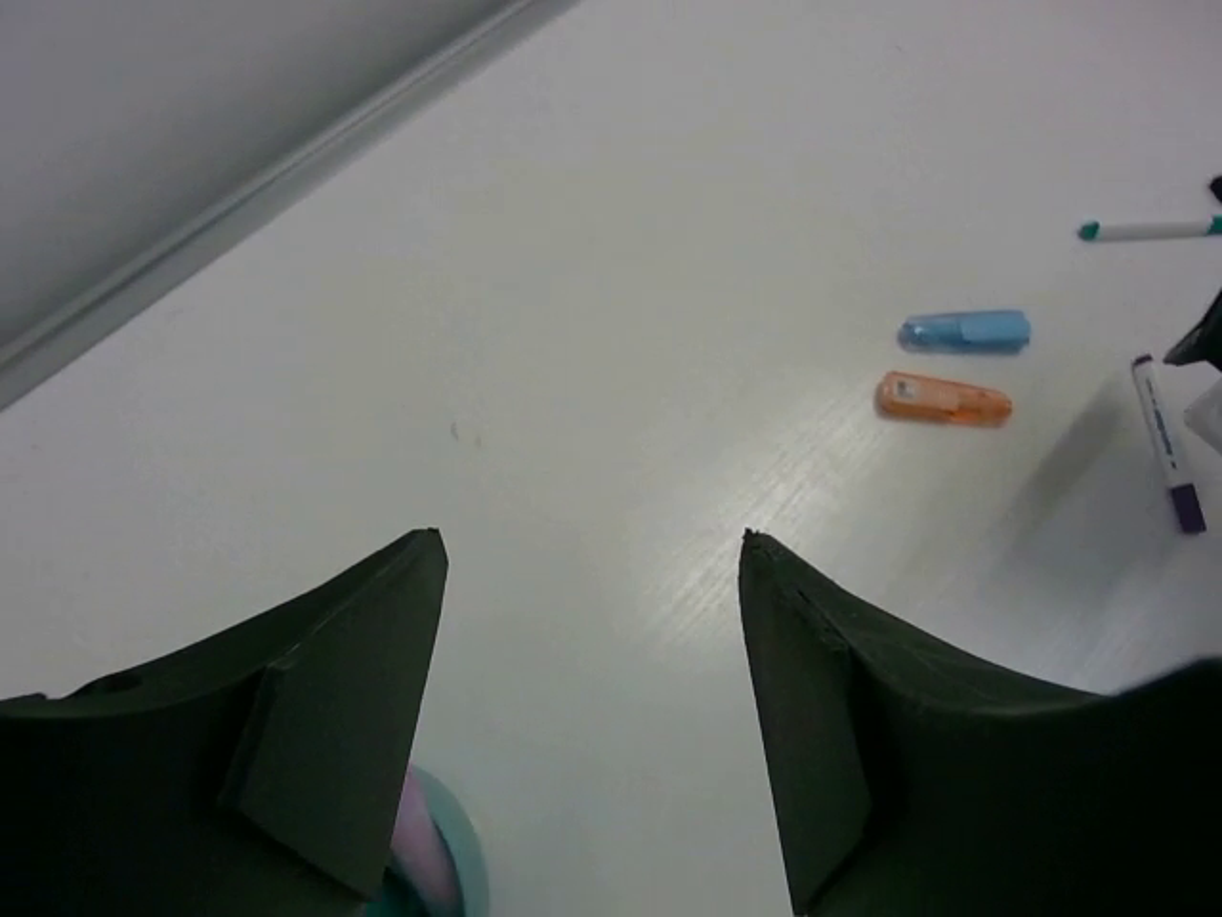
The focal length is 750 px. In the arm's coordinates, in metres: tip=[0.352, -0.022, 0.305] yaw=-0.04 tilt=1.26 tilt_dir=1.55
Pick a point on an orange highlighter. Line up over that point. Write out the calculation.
Orange highlighter: pixel (905, 396)
Spot straight below the gripper: (626, 690)
Error right in the picture: about 0.182 m
Error up in the picture: about 0.178 m
Picture right, in the arm's axes = (cos(yaw), sin(yaw)) = (cos(-0.04), sin(-0.04)) = (0.999, -0.040)
Picture up, in the arm's axes = (-sin(yaw), cos(yaw)) = (0.040, 0.999)
Move = error right * picture right + error up * picture up = 0.182 * (0.999, -0.040) + 0.178 * (0.040, 0.999) = (0.189, 0.171) m
Goal = tip + move = (0.352, -0.022) + (0.189, 0.171) = (0.541, 0.149) m
Length of the move = sqrt(0.189^2 + 0.171^2) = 0.255 m
Lined up before the move (within 0.02 m)? 0.255 >= 0.02, so no
